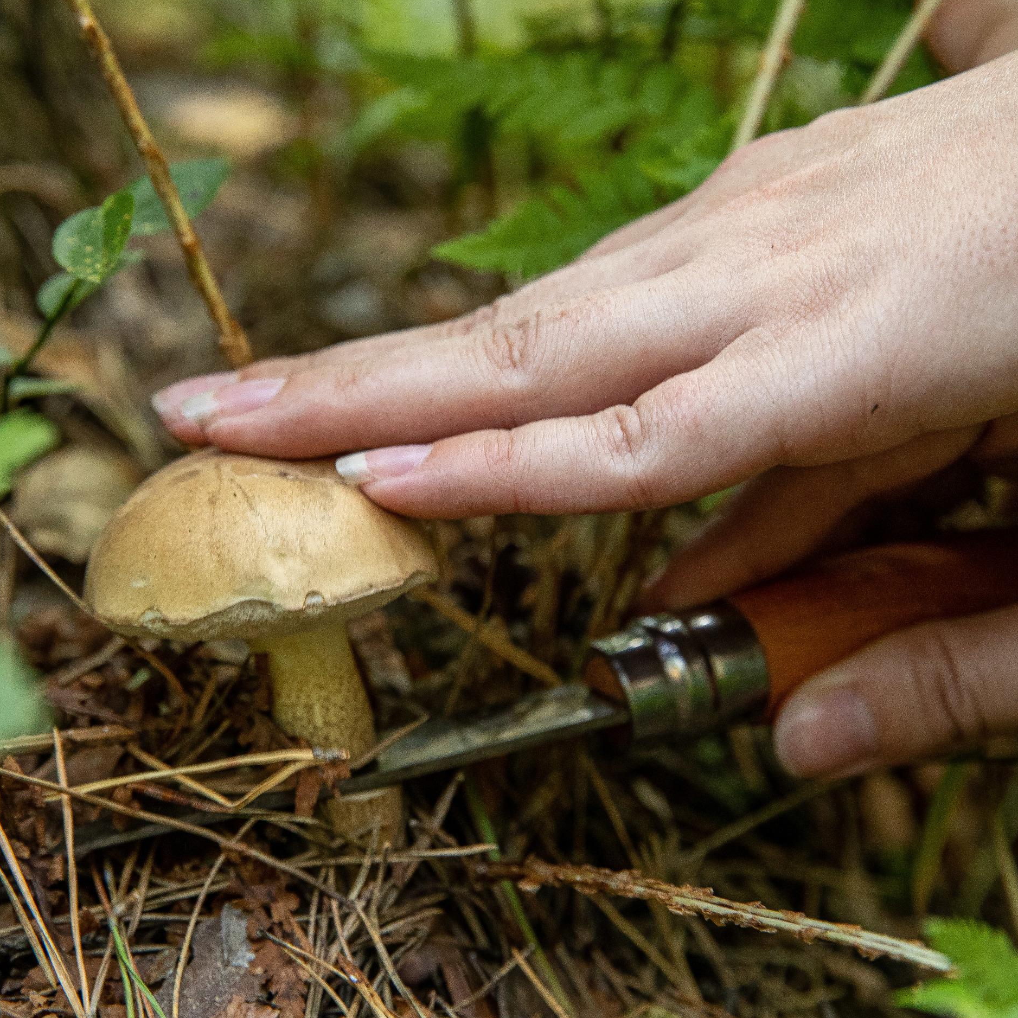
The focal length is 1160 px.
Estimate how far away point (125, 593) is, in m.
0.206
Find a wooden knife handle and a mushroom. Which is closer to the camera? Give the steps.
Wooden knife handle: at (905, 591), depth ~ 26.5 cm
Mushroom: at (267, 586), depth ~ 19.9 cm
Comparison: 19.9 < 26.5
Closer to the camera: mushroom
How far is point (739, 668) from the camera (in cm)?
25.0
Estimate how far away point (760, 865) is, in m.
0.321
